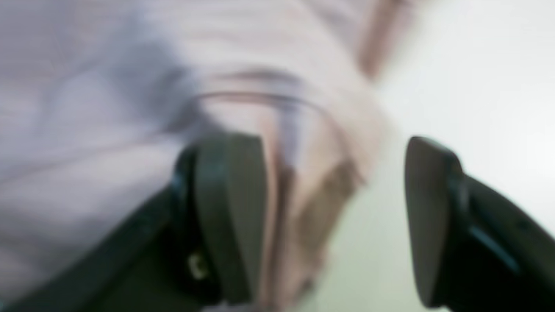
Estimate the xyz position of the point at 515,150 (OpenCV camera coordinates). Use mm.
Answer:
(114, -3, 180)

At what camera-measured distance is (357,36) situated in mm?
193

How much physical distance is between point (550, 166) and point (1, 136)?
256mm

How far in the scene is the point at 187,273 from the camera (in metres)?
0.089

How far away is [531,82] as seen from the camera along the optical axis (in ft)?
0.604

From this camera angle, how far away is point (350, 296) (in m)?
0.180

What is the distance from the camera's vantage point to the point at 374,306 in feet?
0.584

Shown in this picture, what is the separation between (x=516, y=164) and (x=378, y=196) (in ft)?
0.224

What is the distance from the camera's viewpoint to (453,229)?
78 mm

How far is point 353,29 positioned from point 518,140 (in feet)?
0.312

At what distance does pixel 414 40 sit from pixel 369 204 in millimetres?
82

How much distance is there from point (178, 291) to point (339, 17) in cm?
15.2

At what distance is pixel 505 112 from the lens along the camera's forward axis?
183 millimetres

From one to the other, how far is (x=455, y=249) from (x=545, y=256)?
19 mm

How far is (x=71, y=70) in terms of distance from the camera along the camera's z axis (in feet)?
0.678

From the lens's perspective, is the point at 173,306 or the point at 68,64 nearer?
the point at 173,306

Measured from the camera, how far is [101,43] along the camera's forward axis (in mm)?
205

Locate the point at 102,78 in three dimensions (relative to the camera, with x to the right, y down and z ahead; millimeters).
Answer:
(-76, -34, 196)

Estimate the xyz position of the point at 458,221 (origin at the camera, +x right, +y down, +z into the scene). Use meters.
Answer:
(0.037, 0.013, 0.077)
